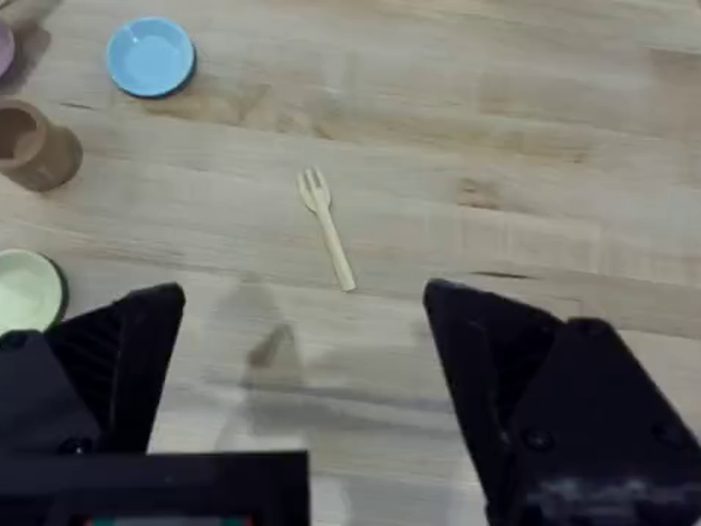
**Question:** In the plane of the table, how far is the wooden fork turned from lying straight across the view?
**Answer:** 66 degrees

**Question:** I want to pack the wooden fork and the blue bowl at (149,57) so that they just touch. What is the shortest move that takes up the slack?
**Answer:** 13 cm

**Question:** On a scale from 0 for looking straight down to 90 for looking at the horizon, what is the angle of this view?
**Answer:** 13 degrees

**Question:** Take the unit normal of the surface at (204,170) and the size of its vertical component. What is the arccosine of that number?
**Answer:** 0 degrees

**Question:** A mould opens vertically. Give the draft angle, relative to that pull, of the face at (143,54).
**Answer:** 89 degrees

